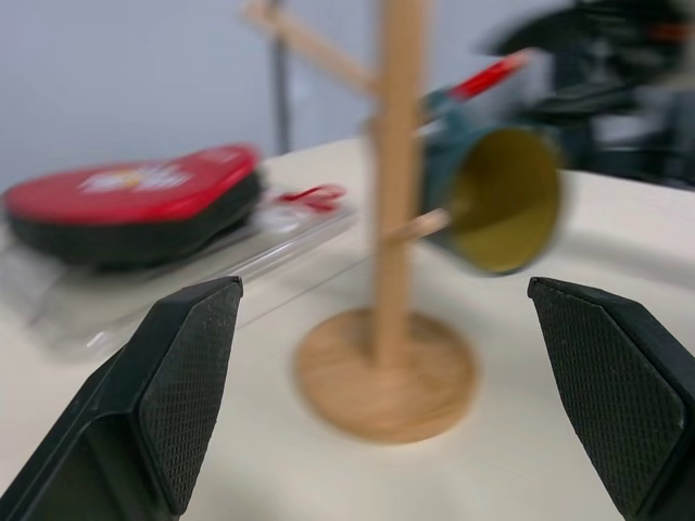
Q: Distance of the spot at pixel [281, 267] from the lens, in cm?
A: 44.9
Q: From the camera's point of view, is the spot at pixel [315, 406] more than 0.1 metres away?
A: Yes.
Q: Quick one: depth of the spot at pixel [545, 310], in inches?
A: 3.7
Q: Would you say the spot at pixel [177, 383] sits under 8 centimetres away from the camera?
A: Yes.
